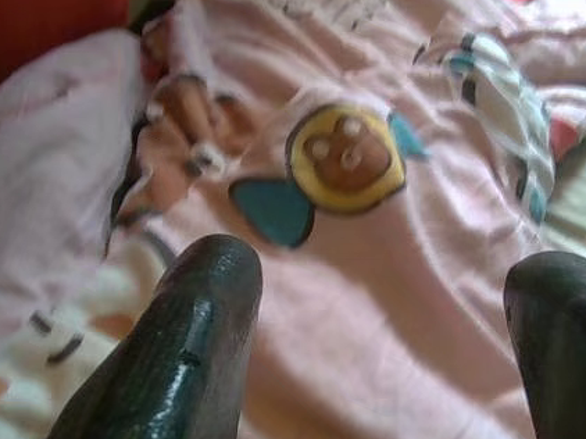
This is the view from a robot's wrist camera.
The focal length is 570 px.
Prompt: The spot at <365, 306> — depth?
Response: It's about 28.8 cm away.

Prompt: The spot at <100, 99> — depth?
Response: It's about 43.2 cm away.

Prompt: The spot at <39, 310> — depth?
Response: It's about 29.1 cm away.

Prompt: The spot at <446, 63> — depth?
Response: It's about 43.3 cm away.

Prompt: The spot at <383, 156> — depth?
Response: It's about 32.4 cm away.

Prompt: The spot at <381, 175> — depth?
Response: It's about 32.0 cm away.

